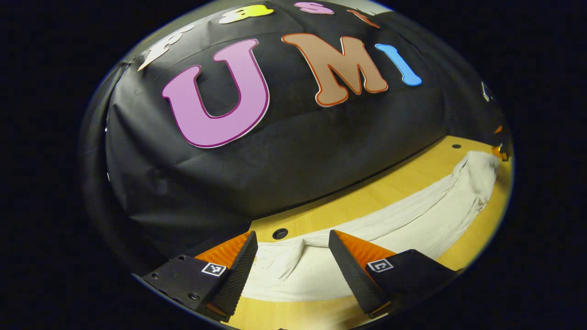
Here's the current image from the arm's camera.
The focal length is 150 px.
Q: Would pixel (x=362, y=182) be farther from the viewpoint than pixel (x=384, y=240)?
(A) No
(B) Yes
A: B
Q: How do pixel (x=265, y=222) and pixel (x=279, y=144) compare, which is closer to the camera?
(A) pixel (x=265, y=222)
(B) pixel (x=279, y=144)
A: B
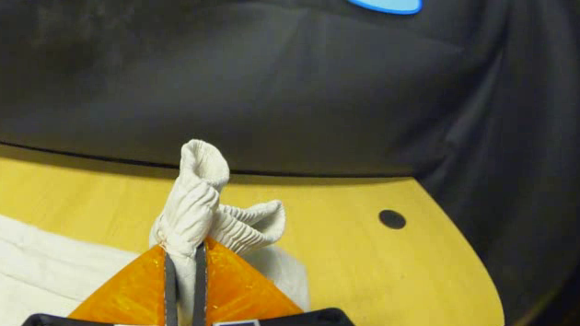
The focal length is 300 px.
Q: Would pixel (x=178, y=82) be farther from the viewpoint than pixel (x=217, y=227)?
(A) No
(B) Yes
A: B
Q: How do pixel (x=153, y=88) and pixel (x=157, y=3) compare, which is closer to the camera?
(A) pixel (x=157, y=3)
(B) pixel (x=153, y=88)
A: A
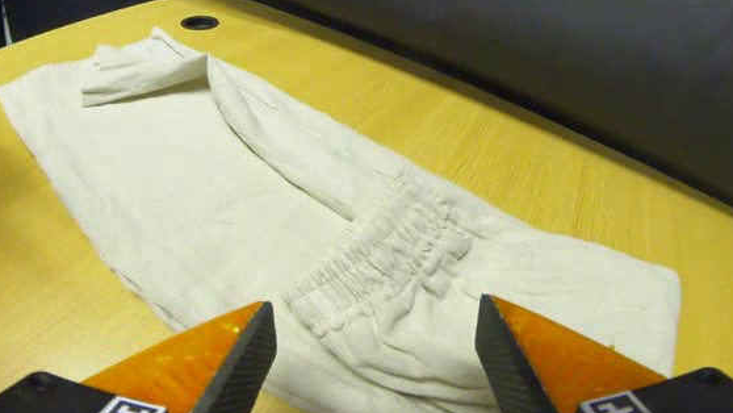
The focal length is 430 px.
Q: Would pixel (x=573, y=366) be farther from the viewpoint than pixel (x=55, y=172)?
(A) No
(B) Yes
A: A
Q: How do pixel (x=168, y=408) and pixel (x=319, y=170) compare, which is closer to the camera?
(A) pixel (x=319, y=170)
(B) pixel (x=168, y=408)
A: B
